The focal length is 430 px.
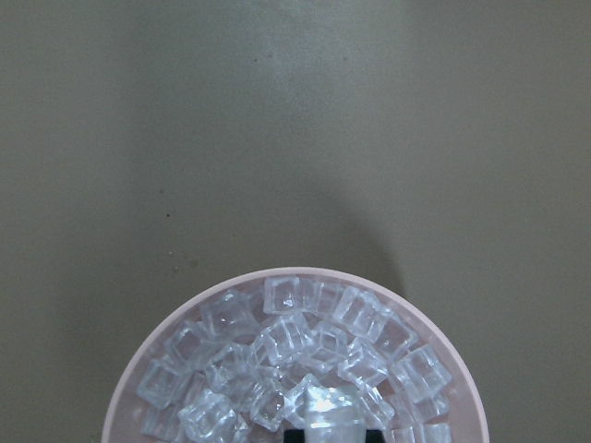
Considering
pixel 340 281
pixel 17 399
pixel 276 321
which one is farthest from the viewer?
pixel 17 399

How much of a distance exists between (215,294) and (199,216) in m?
0.104

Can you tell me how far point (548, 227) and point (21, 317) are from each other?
0.390 meters

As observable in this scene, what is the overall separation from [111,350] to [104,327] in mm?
17

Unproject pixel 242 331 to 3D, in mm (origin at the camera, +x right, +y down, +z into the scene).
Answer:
(-31, 65, 247)

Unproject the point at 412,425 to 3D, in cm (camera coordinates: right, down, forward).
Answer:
(6.8, 12.1, 25.2)

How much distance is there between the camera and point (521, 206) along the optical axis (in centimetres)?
31.6

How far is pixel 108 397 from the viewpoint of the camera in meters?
0.307

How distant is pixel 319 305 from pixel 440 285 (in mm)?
119

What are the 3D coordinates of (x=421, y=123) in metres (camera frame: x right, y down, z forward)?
(0.092, -0.071, 0.314)

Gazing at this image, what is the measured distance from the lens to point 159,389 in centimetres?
23.5

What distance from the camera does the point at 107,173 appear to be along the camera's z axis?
1.009 ft

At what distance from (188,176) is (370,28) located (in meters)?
0.172

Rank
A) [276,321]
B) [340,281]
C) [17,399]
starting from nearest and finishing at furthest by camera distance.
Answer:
[340,281] < [276,321] < [17,399]

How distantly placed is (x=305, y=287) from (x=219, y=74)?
17.3 centimetres

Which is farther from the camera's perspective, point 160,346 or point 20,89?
point 20,89

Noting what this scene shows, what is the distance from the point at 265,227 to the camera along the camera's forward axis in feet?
1.019

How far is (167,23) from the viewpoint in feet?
1.015

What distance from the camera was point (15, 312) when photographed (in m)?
0.305

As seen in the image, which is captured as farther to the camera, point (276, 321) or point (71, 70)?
point (71, 70)

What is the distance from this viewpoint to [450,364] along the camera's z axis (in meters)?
0.225

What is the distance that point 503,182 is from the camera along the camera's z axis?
31.6cm

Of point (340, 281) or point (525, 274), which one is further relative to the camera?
point (525, 274)
